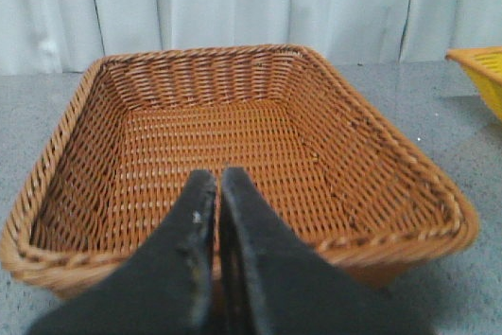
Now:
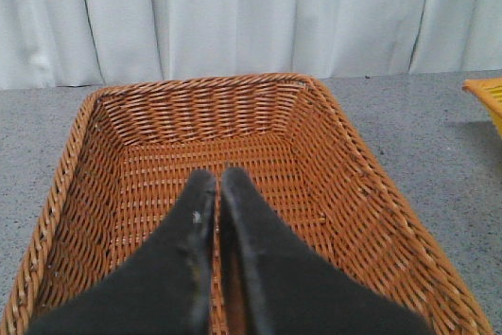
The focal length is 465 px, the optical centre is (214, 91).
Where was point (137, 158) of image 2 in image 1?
[140, 122]
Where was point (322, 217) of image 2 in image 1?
[315, 157]
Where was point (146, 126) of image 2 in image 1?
[148, 92]
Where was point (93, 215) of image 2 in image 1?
[99, 150]
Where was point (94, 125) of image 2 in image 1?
[100, 84]
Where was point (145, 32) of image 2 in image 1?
[148, 18]
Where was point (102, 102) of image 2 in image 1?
[107, 68]
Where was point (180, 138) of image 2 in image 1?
[181, 104]
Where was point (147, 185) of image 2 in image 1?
[149, 137]
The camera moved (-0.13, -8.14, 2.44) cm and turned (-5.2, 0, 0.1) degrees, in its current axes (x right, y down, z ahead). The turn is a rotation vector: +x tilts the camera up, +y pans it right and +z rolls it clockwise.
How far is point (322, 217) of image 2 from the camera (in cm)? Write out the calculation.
Same point in image 1: (315, 157)
Lens distortion: small
Without the rotation = (315, 157) rotated by (5.2, 0, -0.1) degrees = (314, 114)
Shift in y = 114 - 217 = -103 px
Pixels from centre = 114 - 91 = 23 px
Depth = (focal length × move down - pixels from centre × move ahead) / shift = (465 × (-8.14) - 23 × 2.44) / (-103) = (-3785.1 - 56.12) / (-103) = -3841.22 / (-103) = 37.3 cm
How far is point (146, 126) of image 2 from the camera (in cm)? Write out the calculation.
Same point in image 1: (148, 92)
Lens distortion: small
Without the rotation = (148, 92) rotated by (5.2, 0, -0.1) degrees = (148, 50)
Shift in y = 50 - 126 = -76 px
Pixels from centre = 50 - 91 = -41 px
Depth = (focal length × move down - pixels from centre × move ahead) / shift = (465 × (-8.14) - (-41) × 2.44) / (-76) = (-3785.1 - (-100.04)) / (-76) = -3685.06 / (-76) = 48.5 cm
